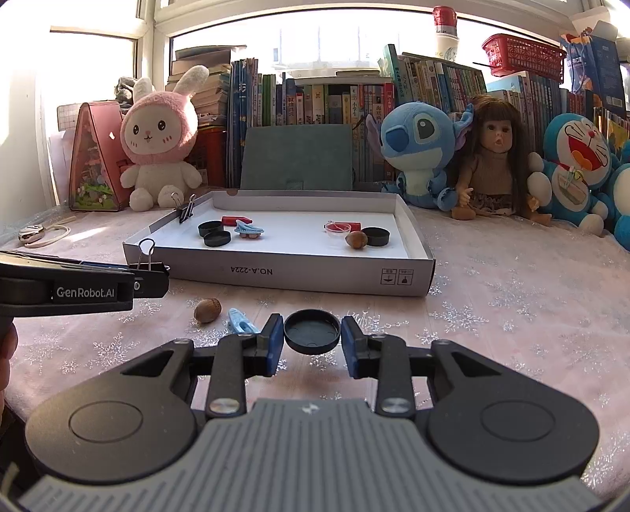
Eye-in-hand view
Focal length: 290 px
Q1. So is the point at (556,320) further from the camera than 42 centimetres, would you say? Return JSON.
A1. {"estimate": false}

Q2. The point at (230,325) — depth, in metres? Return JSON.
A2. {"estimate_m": 0.19}

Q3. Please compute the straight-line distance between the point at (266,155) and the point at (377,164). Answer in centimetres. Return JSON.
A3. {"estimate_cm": 23}

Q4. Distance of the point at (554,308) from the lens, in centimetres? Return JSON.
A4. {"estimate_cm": 20}

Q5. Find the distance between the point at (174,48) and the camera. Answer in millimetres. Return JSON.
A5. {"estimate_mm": 740}

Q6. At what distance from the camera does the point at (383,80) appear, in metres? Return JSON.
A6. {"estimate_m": 0.52}

